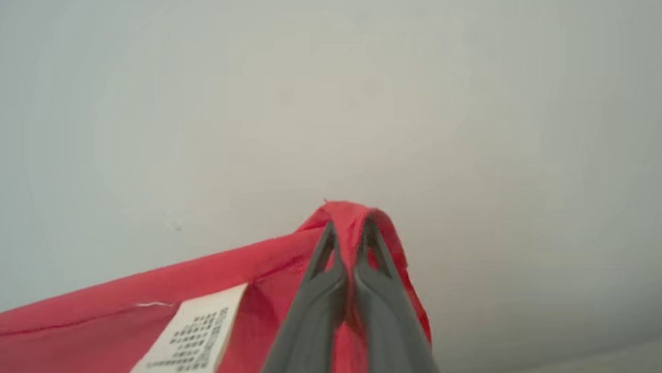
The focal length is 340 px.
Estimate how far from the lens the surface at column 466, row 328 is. 0.43 metres.
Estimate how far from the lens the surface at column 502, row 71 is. 0.30 metres.
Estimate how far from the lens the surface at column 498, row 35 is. 0.29 metres.
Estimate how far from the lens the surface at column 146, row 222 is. 0.48 metres.
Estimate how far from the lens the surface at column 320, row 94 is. 0.35 metres.
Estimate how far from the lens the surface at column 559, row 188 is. 0.33 metres.
